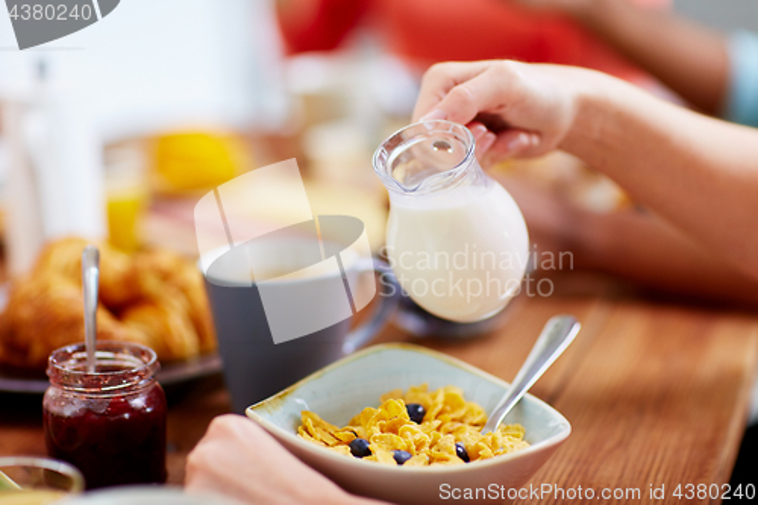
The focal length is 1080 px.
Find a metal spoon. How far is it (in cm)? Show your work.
Pixel: (90, 301)
Edges: (90, 246), (91, 370)
Apparent size = sqrt((91 - 90)^2 + (370 - 246)^2) = 124 px
True size: about 7.0 cm
Depth = focal length * true size / apparent size = 1080 * 7.0 / 124 = 61.0 cm
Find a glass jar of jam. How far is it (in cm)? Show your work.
Pixel: (106, 414)
Edges: (82, 345), (131, 483)
Apparent size = sqrt((131 - 82)^2 + (483 - 345)^2) = 146 px
True size: about 7.8 cm
Depth = focal length * true size / apparent size = 1080 * 7.8 / 146 = 57.7 cm
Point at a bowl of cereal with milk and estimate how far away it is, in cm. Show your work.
Pixel: (411, 426)
Edges: (247, 408), (557, 448)
Apparent size = sqrt((557 - 247)^2 + (448 - 408)^2) = 313 px
True size: about 16.3 cm
Depth = focal length * true size / apparent size = 1080 * 16.3 / 313 = 56.2 cm
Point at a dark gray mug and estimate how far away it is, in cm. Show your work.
Pixel: (255, 329)
Edges: (219, 341), (393, 278)
Apparent size = sqrt((393 - 219)^2 + (341 - 278)^2) = 185 px
True size: about 11.2 cm
Depth = focal length * true size / apparent size = 1080 * 11.2 / 185 = 65.4 cm
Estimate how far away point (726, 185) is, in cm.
72.7
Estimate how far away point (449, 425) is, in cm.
57.6
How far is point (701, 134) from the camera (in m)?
0.727
